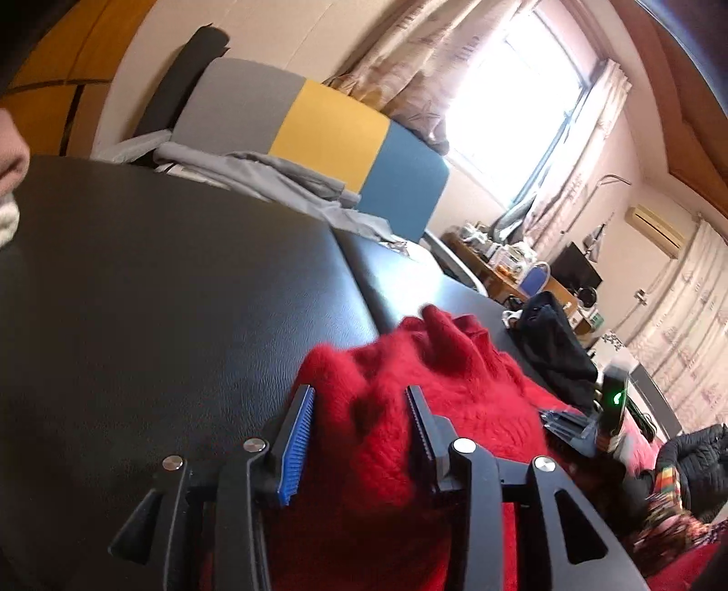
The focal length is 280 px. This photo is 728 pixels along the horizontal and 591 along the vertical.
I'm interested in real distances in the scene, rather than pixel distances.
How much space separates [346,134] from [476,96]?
95.6 centimetres

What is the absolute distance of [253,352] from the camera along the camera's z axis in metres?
0.207

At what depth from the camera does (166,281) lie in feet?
0.677

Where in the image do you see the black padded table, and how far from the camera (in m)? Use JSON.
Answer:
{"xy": [159, 296], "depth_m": 0.191}

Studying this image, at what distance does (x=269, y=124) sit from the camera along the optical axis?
0.783 m

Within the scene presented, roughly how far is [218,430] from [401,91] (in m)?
1.304

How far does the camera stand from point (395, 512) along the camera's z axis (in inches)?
2.79

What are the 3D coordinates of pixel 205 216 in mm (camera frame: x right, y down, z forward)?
(-208, -137, 325)

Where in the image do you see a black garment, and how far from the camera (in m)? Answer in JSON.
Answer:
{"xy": [554, 336], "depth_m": 0.545}

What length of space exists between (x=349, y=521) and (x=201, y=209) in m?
0.404

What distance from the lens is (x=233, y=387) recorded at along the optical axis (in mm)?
174

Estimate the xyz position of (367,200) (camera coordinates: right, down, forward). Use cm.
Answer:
(3.8, -46.6, 105.5)

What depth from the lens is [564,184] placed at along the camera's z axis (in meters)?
1.371

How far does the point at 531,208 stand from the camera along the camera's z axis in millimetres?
1528

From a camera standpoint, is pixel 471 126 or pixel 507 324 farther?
pixel 471 126

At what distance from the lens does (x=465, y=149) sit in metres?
1.358

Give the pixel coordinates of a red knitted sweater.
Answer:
(455,390)

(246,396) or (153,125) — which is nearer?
(246,396)

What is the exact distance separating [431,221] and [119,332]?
163.6cm

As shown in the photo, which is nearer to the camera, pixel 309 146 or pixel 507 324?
pixel 507 324
